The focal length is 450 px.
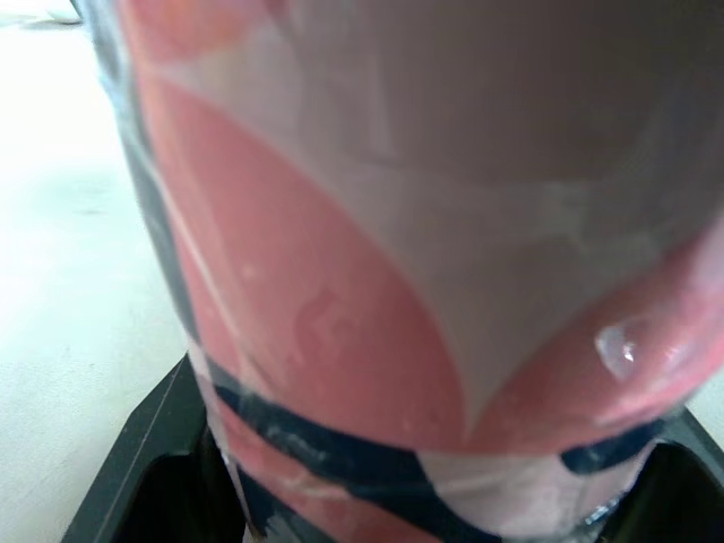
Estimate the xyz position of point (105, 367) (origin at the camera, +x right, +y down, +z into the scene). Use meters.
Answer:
(-0.058, 0.022, 0.099)

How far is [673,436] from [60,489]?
100 mm

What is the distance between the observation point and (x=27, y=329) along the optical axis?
0.11 meters

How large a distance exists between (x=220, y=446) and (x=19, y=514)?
0.04 metres

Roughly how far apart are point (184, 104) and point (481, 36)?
0.113 ft

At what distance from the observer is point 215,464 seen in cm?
6.5

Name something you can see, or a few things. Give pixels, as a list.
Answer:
- tube (373,294)

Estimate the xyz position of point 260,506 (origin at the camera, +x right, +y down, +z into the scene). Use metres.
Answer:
(-0.015, 0.034, 0.063)

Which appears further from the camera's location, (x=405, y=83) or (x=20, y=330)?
(x=20, y=330)

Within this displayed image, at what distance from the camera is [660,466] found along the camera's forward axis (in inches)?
2.49

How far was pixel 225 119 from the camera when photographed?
0.168 ft

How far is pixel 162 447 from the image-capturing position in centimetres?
6.2

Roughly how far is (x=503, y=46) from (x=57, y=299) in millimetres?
120

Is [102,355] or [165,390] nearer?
[165,390]

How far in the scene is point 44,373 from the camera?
9.7 centimetres

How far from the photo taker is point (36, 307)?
11.1cm

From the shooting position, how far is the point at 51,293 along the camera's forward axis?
11.5cm

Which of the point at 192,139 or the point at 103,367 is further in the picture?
the point at 103,367
